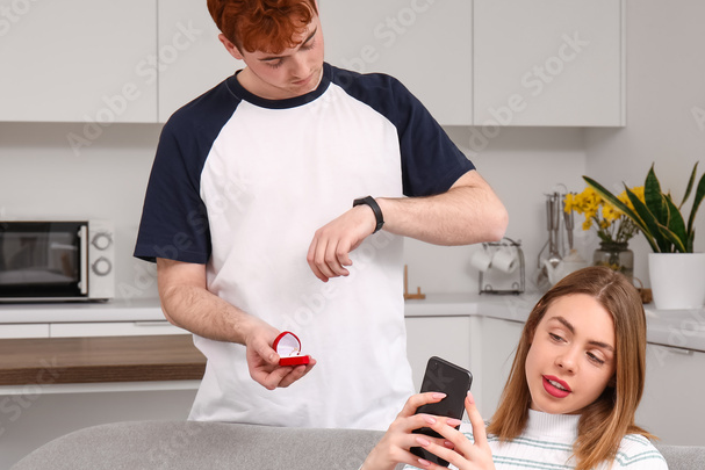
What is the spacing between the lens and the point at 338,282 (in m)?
1.76

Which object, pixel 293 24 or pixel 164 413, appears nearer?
pixel 293 24

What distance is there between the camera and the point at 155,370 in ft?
7.50

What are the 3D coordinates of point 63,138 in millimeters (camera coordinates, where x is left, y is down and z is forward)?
(1094, -363, 4210)

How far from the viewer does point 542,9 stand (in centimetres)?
411

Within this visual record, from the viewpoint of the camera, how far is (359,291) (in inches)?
69.5

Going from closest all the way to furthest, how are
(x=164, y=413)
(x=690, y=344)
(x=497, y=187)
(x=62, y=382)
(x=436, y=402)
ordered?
(x=436, y=402)
(x=62, y=382)
(x=690, y=344)
(x=164, y=413)
(x=497, y=187)

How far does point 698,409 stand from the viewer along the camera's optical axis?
2.71 metres

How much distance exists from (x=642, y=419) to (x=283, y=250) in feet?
5.42

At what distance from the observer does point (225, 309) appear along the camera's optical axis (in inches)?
66.4

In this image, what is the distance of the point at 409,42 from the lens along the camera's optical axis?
402cm

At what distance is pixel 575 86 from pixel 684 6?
0.54 metres

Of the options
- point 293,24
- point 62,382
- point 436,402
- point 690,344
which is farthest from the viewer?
point 690,344

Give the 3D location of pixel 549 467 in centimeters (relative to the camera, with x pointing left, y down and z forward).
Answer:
(-28, 33, 149)

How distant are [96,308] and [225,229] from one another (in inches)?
80.8

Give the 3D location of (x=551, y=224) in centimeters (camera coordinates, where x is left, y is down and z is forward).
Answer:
(-81, -4, 434)

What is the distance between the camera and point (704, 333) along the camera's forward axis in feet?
8.75

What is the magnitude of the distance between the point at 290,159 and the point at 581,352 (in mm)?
566

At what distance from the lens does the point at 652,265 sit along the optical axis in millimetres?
3368

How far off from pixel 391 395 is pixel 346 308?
182 millimetres

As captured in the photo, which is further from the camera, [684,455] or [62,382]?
[62,382]

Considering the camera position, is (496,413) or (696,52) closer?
(496,413)

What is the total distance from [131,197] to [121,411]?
955mm
